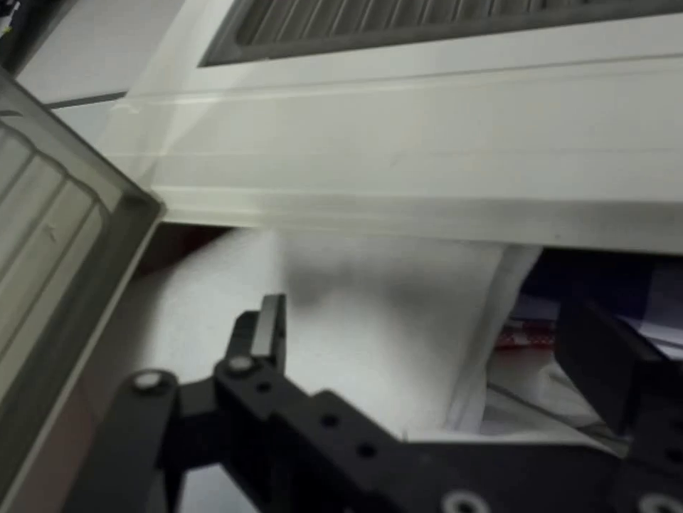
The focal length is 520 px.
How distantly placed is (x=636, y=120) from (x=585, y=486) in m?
0.086

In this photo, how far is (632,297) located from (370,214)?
0.084 m

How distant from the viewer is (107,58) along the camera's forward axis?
1.065m

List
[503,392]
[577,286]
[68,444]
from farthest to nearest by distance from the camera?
[503,392]
[68,444]
[577,286]

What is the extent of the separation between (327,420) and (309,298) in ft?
0.263

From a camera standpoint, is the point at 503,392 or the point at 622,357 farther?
the point at 503,392

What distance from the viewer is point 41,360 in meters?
0.149

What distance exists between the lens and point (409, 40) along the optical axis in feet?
0.567

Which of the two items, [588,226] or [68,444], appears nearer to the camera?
[588,226]

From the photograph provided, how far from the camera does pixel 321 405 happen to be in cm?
9.6

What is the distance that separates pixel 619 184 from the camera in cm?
11.9

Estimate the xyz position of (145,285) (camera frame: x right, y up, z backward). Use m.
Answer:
(-0.076, -0.011, -0.200)

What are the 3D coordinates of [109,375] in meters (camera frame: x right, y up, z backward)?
(-0.089, -0.046, -0.198)

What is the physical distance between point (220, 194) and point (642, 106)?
11.8 centimetres

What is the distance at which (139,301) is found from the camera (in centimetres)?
19.9

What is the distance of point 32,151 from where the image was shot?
15.1 cm

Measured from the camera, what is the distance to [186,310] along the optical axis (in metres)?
0.188
